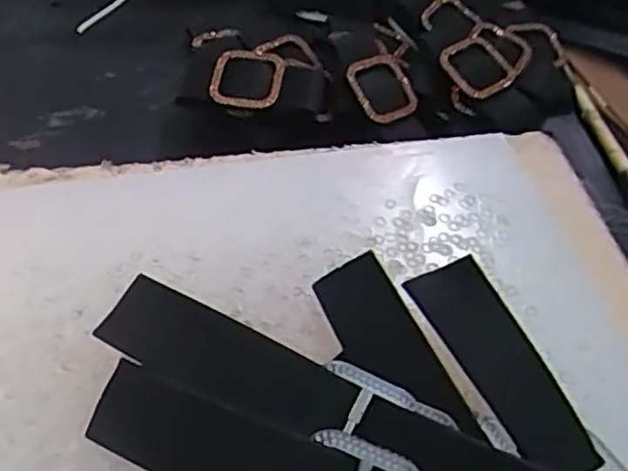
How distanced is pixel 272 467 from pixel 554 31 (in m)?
0.289

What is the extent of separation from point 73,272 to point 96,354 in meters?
0.028

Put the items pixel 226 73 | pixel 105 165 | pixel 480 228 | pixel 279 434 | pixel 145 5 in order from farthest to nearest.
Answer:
pixel 145 5
pixel 226 73
pixel 105 165
pixel 480 228
pixel 279 434

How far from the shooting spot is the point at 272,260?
0.645ft

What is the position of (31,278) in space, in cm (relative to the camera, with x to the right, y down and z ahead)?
(-7.7, 1.2, 18.4)

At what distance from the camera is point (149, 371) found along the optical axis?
6.19 inches

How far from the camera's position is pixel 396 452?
0.465 ft

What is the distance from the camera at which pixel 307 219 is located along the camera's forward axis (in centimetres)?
20.6

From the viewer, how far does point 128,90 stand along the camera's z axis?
308mm

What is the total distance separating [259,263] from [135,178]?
58 mm

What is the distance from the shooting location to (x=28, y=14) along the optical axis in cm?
33.6

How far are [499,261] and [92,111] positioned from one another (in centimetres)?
18.5

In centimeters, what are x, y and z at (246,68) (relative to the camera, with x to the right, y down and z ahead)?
(-2.8, -7.0, 28.3)

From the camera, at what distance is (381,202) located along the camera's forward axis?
21.2cm

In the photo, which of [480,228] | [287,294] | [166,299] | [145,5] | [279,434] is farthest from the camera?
[145,5]

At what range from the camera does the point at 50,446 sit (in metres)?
0.156

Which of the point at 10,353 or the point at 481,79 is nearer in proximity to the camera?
the point at 10,353

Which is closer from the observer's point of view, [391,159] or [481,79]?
[391,159]

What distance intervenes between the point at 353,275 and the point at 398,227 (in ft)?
0.102

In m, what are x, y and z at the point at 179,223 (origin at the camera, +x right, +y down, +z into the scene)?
(-0.040, -0.004, 0.203)

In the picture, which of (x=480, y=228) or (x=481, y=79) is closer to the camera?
(x=480, y=228)

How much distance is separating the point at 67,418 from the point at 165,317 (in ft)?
0.107

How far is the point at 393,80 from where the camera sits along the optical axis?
0.290 m
